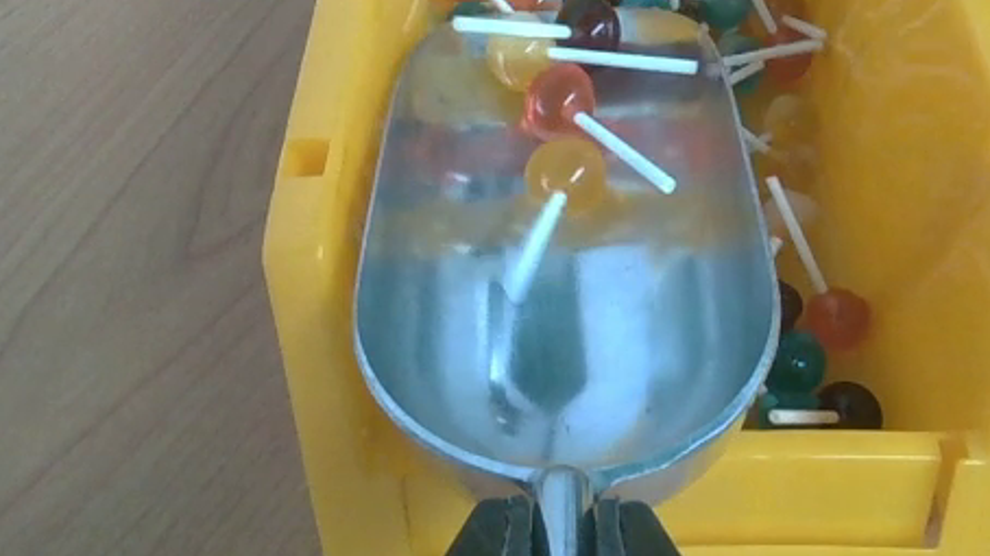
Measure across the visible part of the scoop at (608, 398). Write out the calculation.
Physical size ≈ 4.8 cm
Edges: (373, 392), (748, 402)
Size in pixels = √((748 - 373)² + (402 - 392)²) = 375 px
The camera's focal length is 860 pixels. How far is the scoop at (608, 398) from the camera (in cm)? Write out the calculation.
Distance = focal length × physical size / size in pixels = 860 × 4.8 / 375 = 11.0 cm
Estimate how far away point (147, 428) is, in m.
0.188
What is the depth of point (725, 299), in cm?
11.8
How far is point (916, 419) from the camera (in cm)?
15.6
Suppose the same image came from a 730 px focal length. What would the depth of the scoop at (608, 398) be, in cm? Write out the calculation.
Distance = focal length × physical size / size in pixels = 730 × 4.8 / 375 = 9.3 cm
